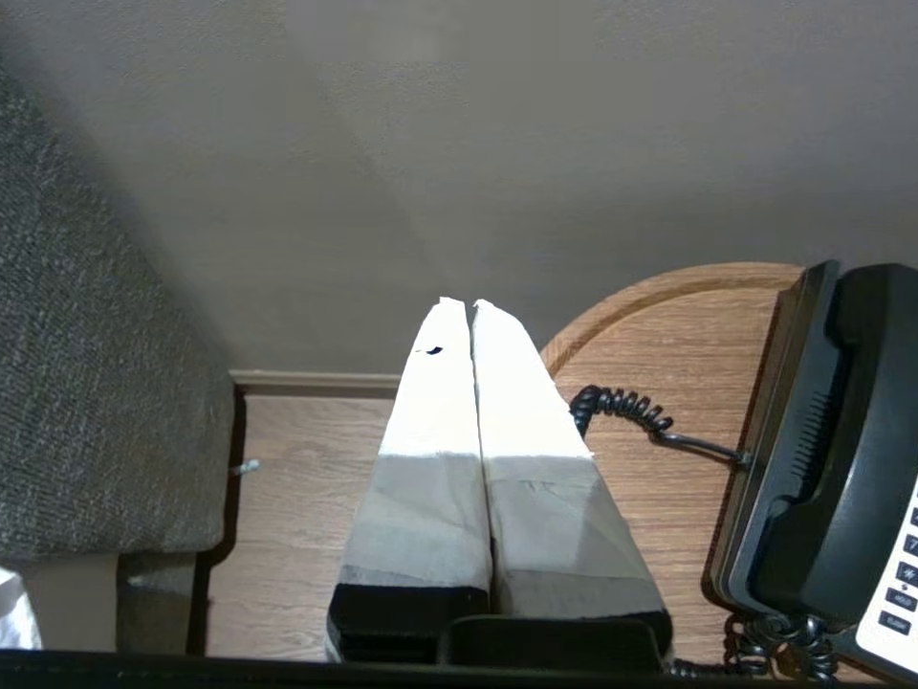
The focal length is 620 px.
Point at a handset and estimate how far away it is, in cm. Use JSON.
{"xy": [826, 542], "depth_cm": 30.6}
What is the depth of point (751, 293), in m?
0.420
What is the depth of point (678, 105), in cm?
40.7
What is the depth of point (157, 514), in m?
0.597
